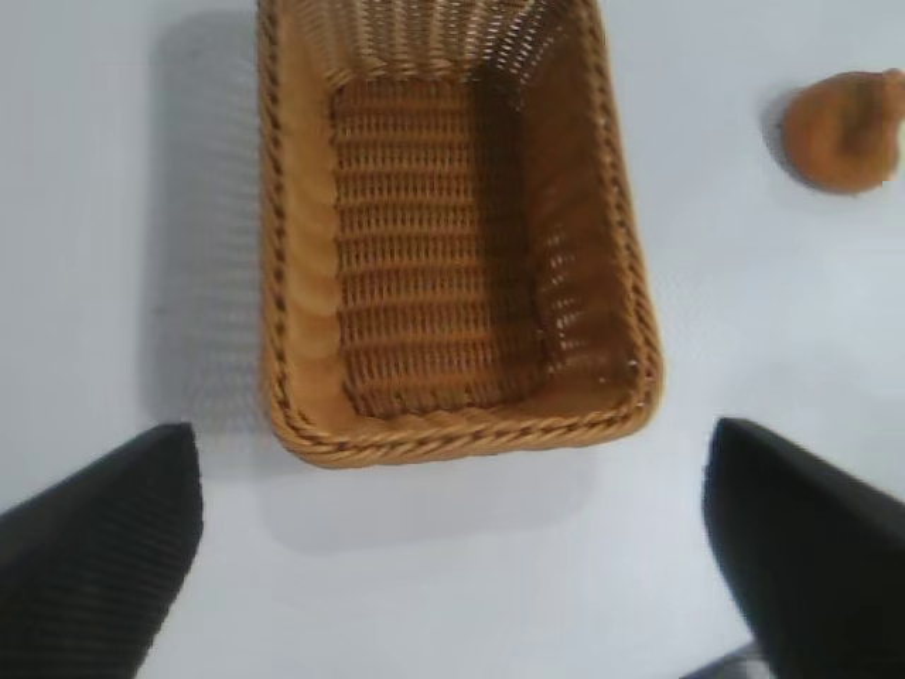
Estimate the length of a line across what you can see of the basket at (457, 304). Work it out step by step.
Actual span ≈ 18.3 cm
Opposite edges: (264, 234), (633, 229)
Span in pixels = √((633 − 264)² + (234 − 229)²) = 369 px
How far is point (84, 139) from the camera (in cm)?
43.8
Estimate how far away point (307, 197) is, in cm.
38.9
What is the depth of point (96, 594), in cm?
9.2
